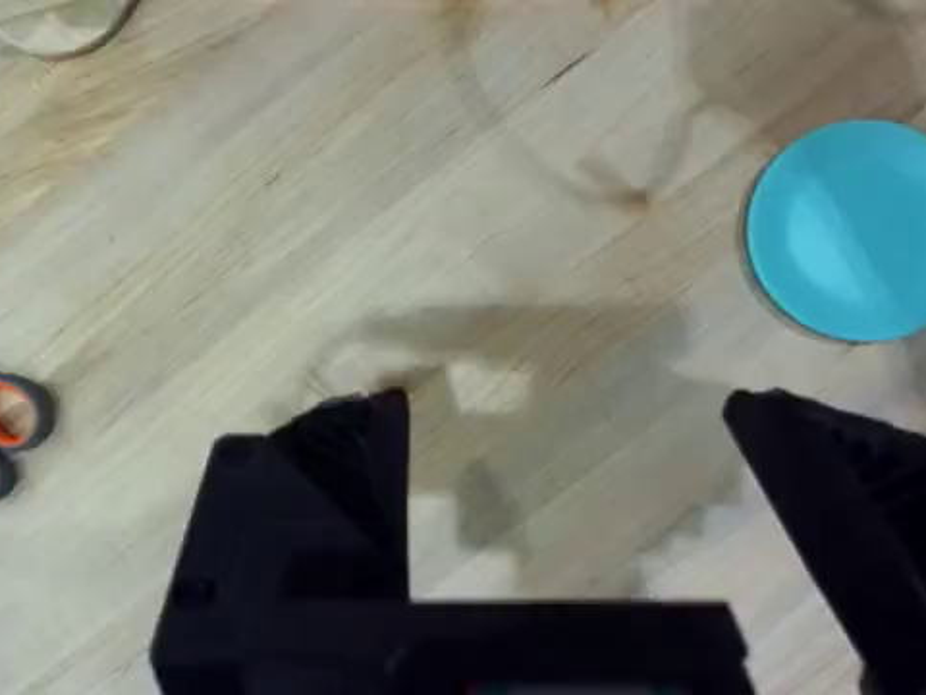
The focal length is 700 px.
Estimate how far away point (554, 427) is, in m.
0.380
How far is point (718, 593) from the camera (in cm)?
36.6
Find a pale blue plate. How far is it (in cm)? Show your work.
Position in the image: (867, 205)
Edges: (865, 122), (865, 340)
Span in the image = 340 - 122 = 218 px
Physical span ≈ 11.3 cm
Depth = focal length * physical span / span in the image = 700 * 11.3 / 218 = 36.3 cm
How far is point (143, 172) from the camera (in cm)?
41.4
